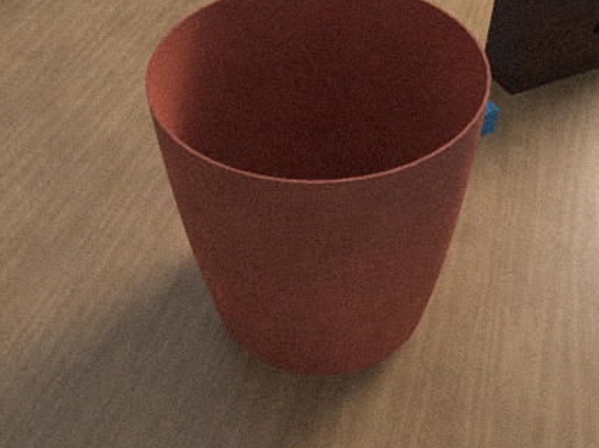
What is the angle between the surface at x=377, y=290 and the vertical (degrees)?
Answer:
4
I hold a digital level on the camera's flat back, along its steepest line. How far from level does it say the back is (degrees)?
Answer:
41
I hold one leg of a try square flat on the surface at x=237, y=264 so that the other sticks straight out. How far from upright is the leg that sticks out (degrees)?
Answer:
87
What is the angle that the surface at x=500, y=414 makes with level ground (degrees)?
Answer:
0
